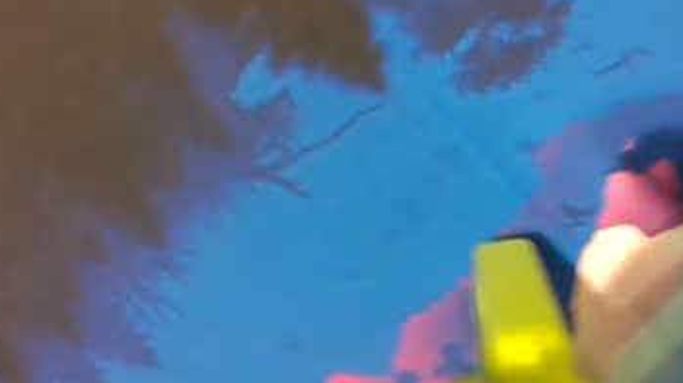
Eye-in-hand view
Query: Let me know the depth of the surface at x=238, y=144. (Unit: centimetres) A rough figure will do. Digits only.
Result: 36
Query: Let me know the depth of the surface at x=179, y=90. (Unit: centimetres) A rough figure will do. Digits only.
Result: 36
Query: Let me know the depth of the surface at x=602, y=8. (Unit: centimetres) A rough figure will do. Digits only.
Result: 34
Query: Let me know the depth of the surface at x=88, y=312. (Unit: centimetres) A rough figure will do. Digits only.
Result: 38
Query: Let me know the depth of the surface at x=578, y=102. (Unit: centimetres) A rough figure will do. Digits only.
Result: 35
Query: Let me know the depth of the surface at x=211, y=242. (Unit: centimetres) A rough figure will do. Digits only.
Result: 37
